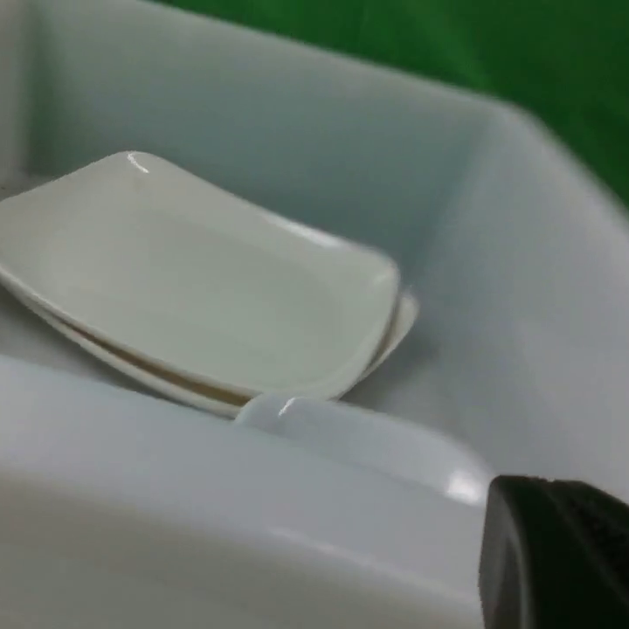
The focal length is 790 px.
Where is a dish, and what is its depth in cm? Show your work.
Position in the image: (238, 298)
Edges: (10, 198), (373, 355)
Apparent size = sqrt((373 - 10)^2 + (355 - 198)^2) = 395 px
True size ≈ 24.6 cm
Distance from the camera = focal length * true size / apparent size = 790 * 24.6 / 395 = 49.2 cm
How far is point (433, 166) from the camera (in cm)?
61.9
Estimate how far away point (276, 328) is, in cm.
47.6
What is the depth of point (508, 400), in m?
0.436
